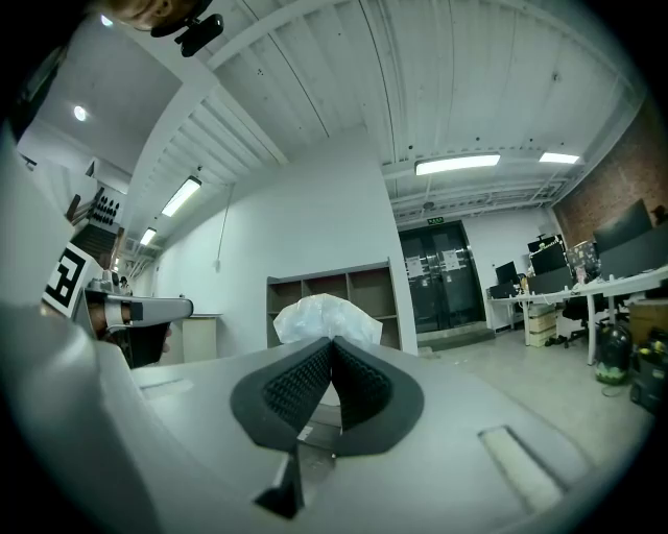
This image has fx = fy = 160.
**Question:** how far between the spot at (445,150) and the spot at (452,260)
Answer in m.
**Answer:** ~2.30 m

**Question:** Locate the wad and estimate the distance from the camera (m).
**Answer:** (326,317), 0.11 m

